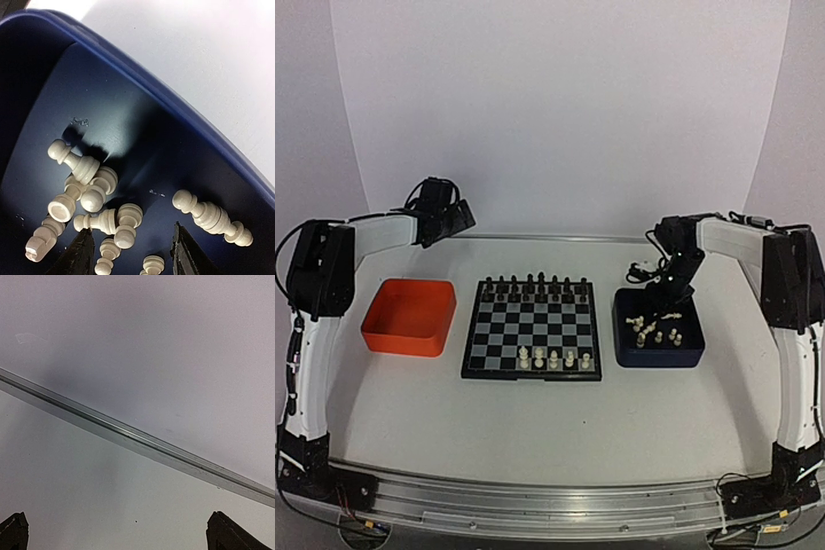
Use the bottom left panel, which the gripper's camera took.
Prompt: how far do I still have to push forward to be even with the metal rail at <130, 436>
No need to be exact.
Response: ~20cm

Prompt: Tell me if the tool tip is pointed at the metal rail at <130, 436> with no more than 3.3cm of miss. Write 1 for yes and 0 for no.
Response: 0

